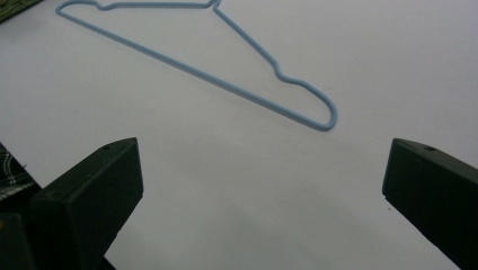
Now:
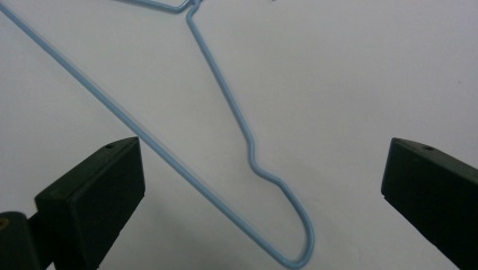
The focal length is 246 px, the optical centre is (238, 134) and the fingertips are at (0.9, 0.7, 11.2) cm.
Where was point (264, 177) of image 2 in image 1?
[289, 82]
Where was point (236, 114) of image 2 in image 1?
[260, 50]
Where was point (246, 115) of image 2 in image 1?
[267, 50]
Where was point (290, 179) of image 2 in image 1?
[309, 80]
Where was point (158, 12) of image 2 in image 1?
[192, 9]
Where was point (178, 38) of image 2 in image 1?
[210, 20]
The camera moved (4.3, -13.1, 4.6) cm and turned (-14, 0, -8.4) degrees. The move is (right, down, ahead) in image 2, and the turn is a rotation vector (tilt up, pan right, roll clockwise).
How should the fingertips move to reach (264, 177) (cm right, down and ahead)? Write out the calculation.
Same point in image 1: (289, 82)
Lens distortion: small
With the camera's turn undone = (289, 82) rotated by (14, 0, 8.4) degrees = (306, 24)
Parallax in y = 24 − 177 = -153 px
Pixels from centre = 24 − 134 = -110 px
Depth = (focal length × move down − pixels from centre × move ahead) / parallax = (246 × (-13.1) − (-110) × 4.6) / (-153) = (-3222.6 − (-506)) / (-153) = -2716.6 / (-153) = 17.8 cm
Right of the camera = (x − centre x) × depth / focal length = (264 − 238) × 17.8 / 246 = 1.9 cm
Down from the camera = (y − centre y) × depth / focal length = (177 − 134) × 17.8 / 246 = 3.1 cm
Offset = (right, down, depth) − fingertips = (1.9, 3.1, 17.8) − (0.9, 0.7, 11.2) = (1.0, 2.4, 6.6) cm
Is that point where the fingertips would close? no
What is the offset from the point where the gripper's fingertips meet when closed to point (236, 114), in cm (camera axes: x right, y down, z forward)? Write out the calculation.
Same point in image 1: (260, 50)
Lens distortion: small
With the camera's turn undone = (260, 50) rotated by (14, 0, 8.4) degrees = (281, -20)
Parallax in y = -20 − 114 = -134 px
Pixels from centre = -20 − 134 = -154 px
Depth = (focal length × move down − pixels from centre × move ahead) / parallax = (246 × (-13.1) − (-154) × 4.6) / (-134) = (-3222.6 − (-708.4)) / (-134) = -2514.2 / (-134) = 18.8 cm
Right of the camera = (x − centre x) × depth / focal length = (236 − 238) × 18.8 / 246 = -0.2 cm
Down from the camera = (y − centre y) × depth / focal length = (114 − 134) × 18.8 / 246 = -1.5 cm
Offset = (right, down, depth) − fingertips = (-0.2, -1.5, 18.8) − (0.9, 0.7, 11.2) = (-1.1, -2.2, 7.6) cm
Is that point where the fingertips would close? no
